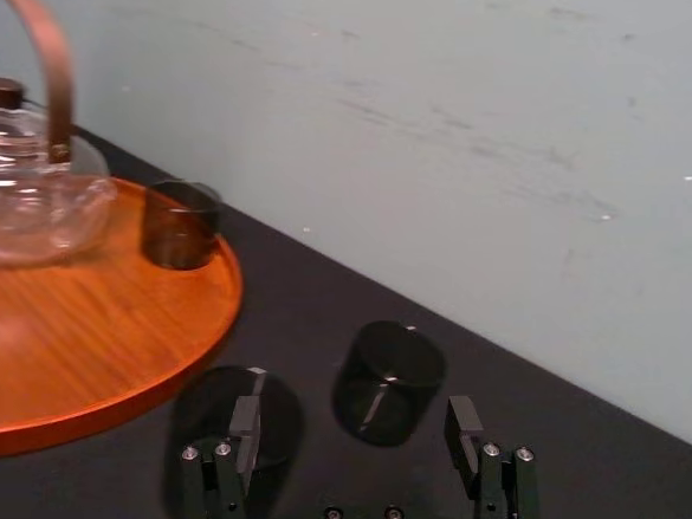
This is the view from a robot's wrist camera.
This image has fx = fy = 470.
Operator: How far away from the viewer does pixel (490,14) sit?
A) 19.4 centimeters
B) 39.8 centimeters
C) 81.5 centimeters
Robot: B
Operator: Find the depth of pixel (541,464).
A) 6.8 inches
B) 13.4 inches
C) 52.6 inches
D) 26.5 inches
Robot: B
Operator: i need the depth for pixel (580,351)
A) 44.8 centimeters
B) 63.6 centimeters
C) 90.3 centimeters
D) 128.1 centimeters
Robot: A
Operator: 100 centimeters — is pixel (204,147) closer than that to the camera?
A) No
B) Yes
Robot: B
